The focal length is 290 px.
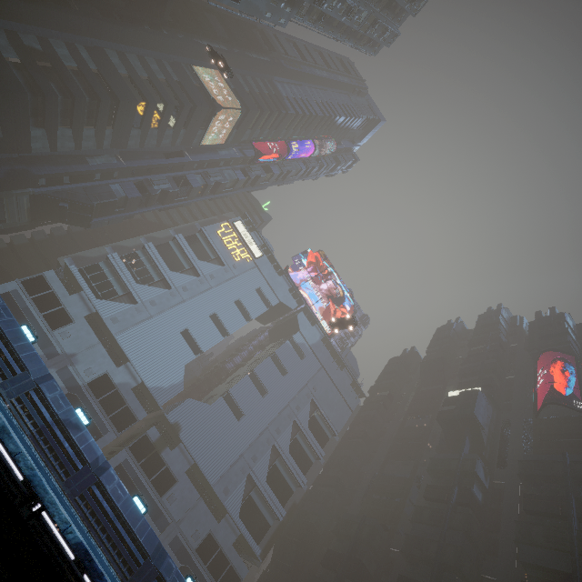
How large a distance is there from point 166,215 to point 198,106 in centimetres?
3151

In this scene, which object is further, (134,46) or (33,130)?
(134,46)

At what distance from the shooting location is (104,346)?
42.8 meters

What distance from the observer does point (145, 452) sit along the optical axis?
127 ft

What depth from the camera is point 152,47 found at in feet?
142

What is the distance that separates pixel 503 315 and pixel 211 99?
79.1 metres

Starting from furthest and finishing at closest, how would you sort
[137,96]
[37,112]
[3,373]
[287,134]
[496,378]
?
[287,134]
[496,378]
[137,96]
[37,112]
[3,373]

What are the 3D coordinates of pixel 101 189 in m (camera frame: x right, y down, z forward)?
(-28.44, -15.21, 43.66)

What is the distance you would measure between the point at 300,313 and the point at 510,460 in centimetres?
4207

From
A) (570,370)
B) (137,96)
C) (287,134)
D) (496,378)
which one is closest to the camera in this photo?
(137,96)

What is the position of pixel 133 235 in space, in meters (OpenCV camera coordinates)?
(-34.77, -12.32, 64.12)

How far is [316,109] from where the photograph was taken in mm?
71688

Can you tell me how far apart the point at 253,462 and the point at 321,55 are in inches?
3876

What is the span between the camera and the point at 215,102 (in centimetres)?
4884

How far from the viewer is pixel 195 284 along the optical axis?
5250 cm

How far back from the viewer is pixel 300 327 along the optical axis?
208 feet

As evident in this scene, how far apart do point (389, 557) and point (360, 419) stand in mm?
28695

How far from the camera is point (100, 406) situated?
37406 millimetres

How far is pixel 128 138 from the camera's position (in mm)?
43500

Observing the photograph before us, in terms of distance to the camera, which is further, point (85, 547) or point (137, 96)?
point (137, 96)

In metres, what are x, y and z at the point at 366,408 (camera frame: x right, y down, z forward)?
(17.98, 28.23, 69.75)

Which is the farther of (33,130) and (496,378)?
(496,378)

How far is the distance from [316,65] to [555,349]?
81.1 meters
